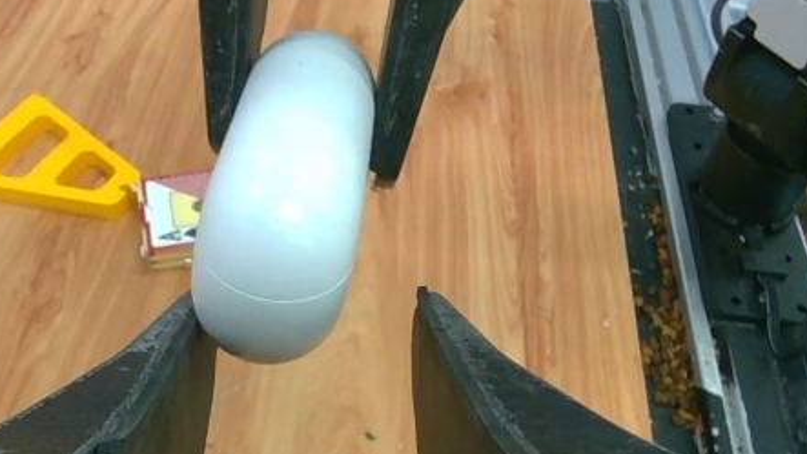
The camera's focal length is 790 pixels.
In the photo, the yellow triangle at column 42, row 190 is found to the left of the gripper.
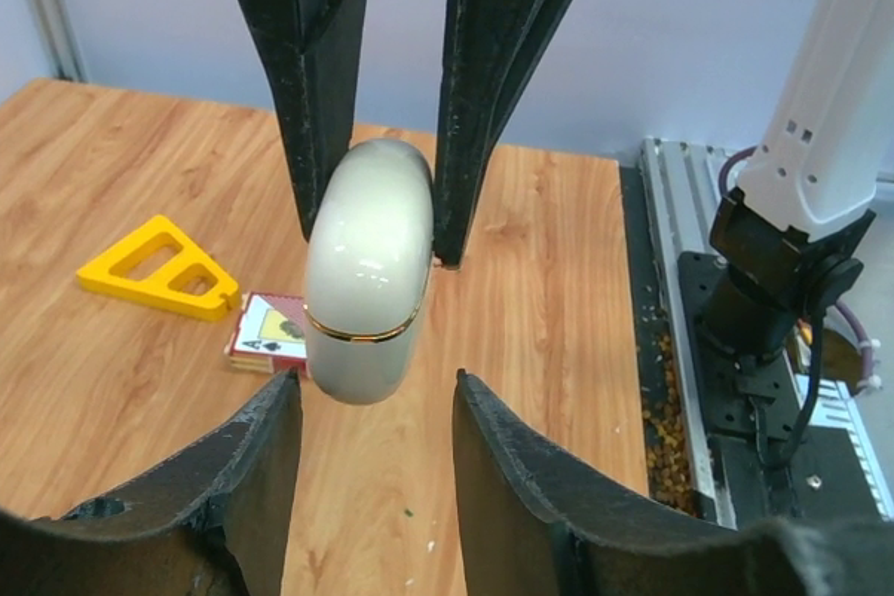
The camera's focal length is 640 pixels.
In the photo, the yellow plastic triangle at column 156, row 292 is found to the left of the gripper.
